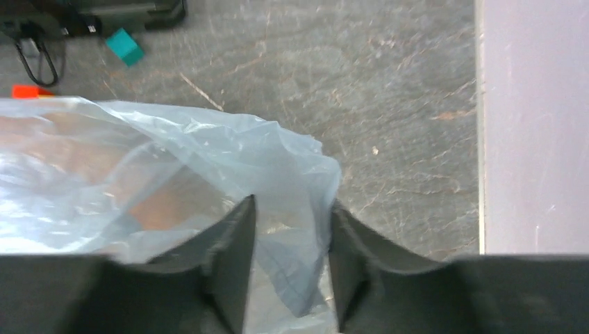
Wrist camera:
1. How far is the teal cube from where the fingertips are? No need to be exact.
310 millimetres
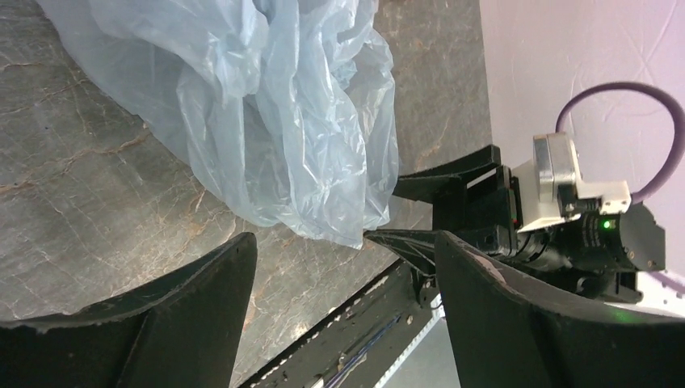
2. How far is the trash bag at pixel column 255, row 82 from where the fingertips are? No need to be exact.
85 millimetres
